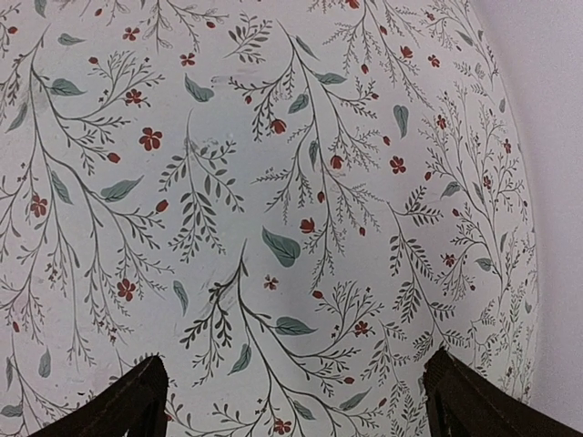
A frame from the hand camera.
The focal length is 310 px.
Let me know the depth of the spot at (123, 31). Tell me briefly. Estimated at 7.4 in.
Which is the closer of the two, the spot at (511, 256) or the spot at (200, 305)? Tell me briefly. The spot at (200, 305), it seems.
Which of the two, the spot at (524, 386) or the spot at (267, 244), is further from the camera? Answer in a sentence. The spot at (524, 386) is the more distant one.
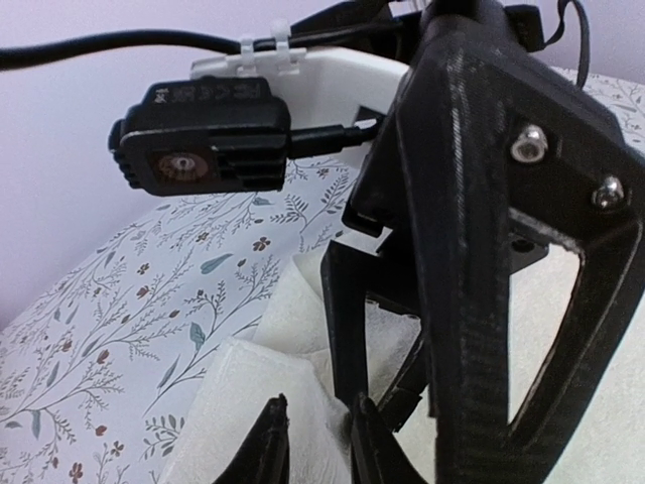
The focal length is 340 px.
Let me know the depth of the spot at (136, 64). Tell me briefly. Estimated at 14.7 in.
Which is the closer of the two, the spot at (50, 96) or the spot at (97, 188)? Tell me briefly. The spot at (50, 96), it seems.
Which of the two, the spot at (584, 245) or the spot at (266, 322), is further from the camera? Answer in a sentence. The spot at (266, 322) is the more distant one.
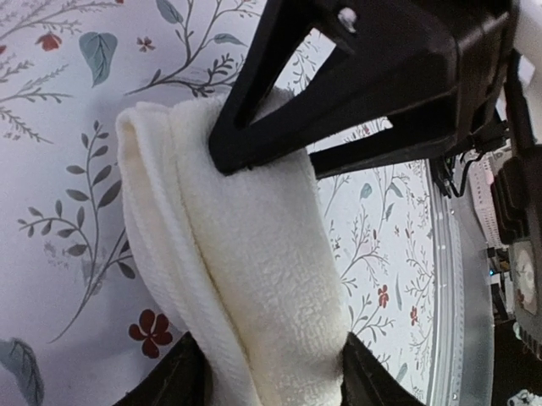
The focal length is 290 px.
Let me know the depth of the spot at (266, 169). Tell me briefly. Estimated at 3.7 in.
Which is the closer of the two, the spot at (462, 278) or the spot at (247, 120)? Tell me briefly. The spot at (247, 120), it seems.
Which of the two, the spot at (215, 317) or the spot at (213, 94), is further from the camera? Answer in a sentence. The spot at (213, 94) is the more distant one.
